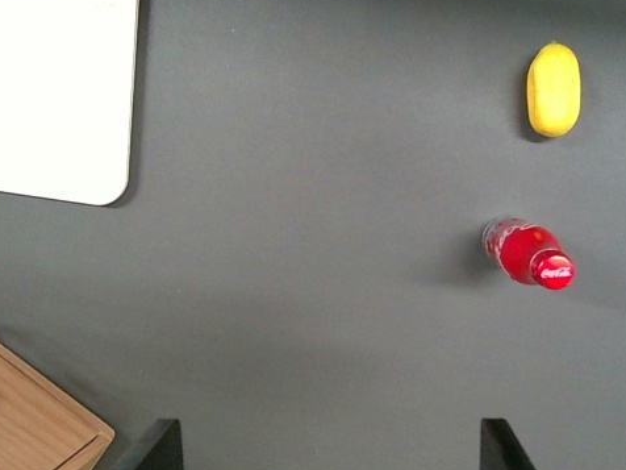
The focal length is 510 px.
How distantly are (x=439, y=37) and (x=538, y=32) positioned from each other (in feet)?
0.32

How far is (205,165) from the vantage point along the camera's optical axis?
55.8cm

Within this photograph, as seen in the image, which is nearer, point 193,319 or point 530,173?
point 530,173

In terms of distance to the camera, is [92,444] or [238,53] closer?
[238,53]

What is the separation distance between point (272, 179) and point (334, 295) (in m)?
0.14

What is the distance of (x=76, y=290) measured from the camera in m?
0.60

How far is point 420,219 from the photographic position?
1.737 feet

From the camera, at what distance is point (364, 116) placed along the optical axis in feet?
1.73

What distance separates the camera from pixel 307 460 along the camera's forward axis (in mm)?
581

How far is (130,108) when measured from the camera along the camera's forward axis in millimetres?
562

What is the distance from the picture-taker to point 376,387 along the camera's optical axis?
558 millimetres

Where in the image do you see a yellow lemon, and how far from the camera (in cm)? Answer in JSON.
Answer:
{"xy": [554, 88], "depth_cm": 44.8}

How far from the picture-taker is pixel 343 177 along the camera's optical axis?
0.54 meters

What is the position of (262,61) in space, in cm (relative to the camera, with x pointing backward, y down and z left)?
(-53.6, -17.9, 5.1)

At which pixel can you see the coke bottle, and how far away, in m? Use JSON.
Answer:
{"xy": [529, 256], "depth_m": 0.373}

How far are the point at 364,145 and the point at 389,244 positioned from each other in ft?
0.35

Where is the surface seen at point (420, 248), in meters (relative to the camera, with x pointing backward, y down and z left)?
(-0.533, 0.014, -0.114)

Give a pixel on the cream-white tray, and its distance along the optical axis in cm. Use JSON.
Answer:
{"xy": [23, 69], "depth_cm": 57.5}

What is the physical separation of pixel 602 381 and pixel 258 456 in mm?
399

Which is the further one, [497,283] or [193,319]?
[193,319]
